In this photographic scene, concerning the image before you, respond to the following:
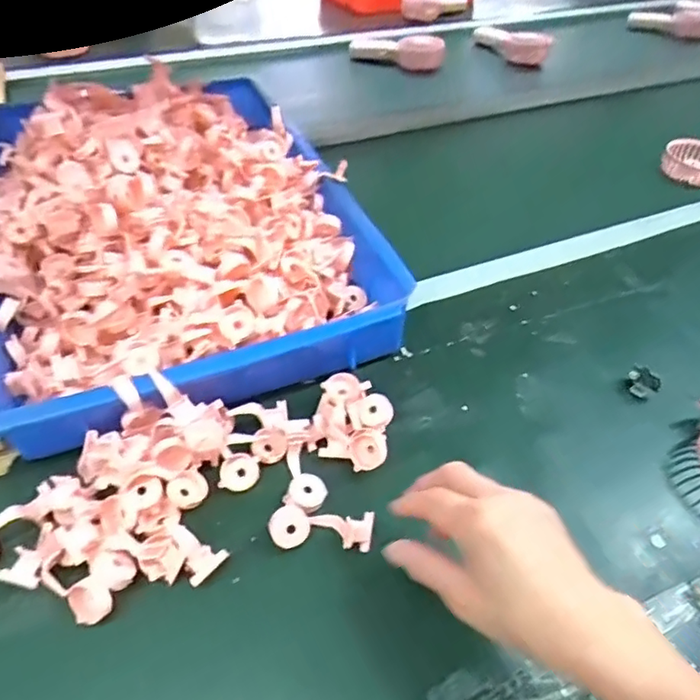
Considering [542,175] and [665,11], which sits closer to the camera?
[665,11]

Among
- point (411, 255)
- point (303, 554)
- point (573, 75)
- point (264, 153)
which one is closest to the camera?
point (303, 554)

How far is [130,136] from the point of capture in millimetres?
582

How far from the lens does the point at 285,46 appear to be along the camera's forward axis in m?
1.168

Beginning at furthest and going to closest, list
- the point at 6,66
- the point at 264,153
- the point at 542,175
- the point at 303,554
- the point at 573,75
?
1. the point at 542,175
2. the point at 573,75
3. the point at 6,66
4. the point at 264,153
5. the point at 303,554

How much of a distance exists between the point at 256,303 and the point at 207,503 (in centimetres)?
16.6

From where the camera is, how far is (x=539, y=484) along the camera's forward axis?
0.457m

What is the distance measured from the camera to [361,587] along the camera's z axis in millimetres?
398

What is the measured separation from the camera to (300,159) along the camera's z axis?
614mm

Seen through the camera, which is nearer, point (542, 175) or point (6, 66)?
point (6, 66)

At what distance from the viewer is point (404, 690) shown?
361 mm

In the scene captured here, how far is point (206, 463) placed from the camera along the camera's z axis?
44.5cm

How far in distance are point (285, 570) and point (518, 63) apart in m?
1.138

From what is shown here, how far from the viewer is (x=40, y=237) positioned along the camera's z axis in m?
0.523

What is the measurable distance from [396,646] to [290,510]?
0.116 m

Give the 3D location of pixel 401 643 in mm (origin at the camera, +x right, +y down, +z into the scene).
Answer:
(35, 199, 380)

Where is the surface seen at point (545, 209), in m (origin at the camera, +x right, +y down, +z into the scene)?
(0.611, -0.439, 1.743)

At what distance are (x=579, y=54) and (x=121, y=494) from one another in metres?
1.583

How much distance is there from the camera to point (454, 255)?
1940 mm

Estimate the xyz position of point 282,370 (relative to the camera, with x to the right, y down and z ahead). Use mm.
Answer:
(-60, 19, 495)

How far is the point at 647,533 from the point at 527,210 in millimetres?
1501

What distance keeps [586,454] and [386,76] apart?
44.16 inches

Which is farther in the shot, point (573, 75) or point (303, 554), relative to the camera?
point (573, 75)
